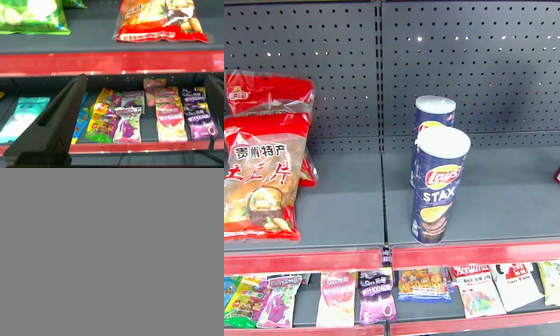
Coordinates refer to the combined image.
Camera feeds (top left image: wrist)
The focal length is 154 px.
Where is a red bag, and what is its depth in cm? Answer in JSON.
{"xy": [161, 21], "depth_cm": 28.3}
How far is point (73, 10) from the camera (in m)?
0.418
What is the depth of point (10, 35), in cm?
31.6
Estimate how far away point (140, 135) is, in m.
0.589
